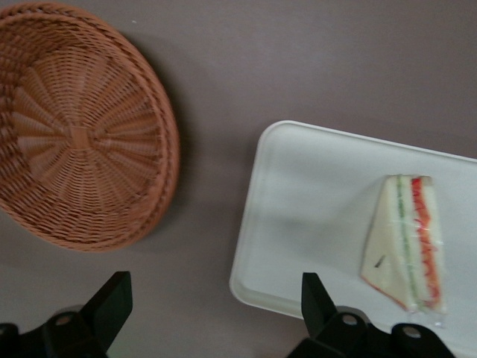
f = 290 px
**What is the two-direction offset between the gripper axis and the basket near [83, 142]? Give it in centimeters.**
Left by 20 centimeters / up by 7 centimeters.

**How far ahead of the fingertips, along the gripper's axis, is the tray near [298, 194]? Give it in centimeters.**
Approximately 21 centimeters.

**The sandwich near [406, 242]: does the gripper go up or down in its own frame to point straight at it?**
Down.

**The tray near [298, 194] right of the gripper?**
Yes.

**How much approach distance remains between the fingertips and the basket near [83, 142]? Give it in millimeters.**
Approximately 234 millimeters.

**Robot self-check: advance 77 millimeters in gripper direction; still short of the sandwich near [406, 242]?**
Yes.

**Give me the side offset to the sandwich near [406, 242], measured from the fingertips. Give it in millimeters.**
Right by 184 millimeters.

